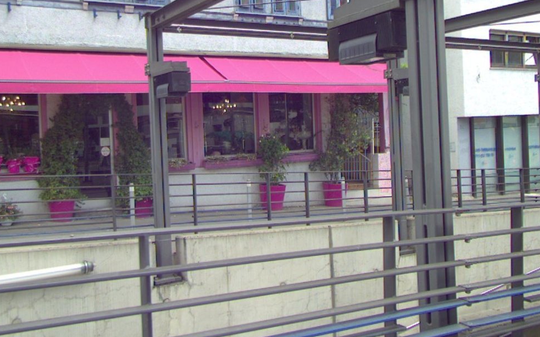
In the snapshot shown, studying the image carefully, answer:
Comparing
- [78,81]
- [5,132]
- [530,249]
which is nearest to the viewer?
[530,249]

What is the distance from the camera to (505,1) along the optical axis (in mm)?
5204

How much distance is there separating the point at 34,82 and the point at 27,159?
1936mm

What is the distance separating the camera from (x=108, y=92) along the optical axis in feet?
37.6

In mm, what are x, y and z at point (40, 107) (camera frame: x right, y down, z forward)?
(-4752, -1213, 10813)

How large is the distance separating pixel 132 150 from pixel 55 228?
2497 millimetres

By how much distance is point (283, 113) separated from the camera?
16739mm

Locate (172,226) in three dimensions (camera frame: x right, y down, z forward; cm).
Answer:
(-185, 104, 1020)

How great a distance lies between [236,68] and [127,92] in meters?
2.53

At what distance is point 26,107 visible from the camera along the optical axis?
46.2 feet

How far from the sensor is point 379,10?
240 cm

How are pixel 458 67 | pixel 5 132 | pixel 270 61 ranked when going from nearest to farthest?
pixel 270 61 < pixel 5 132 < pixel 458 67

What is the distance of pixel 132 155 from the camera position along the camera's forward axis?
38.3ft

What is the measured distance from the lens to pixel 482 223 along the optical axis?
727 cm

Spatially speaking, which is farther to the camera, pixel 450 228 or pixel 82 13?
pixel 82 13

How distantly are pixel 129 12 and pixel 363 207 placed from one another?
305 inches

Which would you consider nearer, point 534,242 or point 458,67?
point 534,242

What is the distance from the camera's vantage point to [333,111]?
14294 mm

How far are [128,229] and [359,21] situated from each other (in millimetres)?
7589

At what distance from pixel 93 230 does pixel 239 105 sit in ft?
29.5

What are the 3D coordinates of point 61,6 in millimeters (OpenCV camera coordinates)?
(-4378, -3271, 10930)

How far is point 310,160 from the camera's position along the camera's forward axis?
48.4 feet
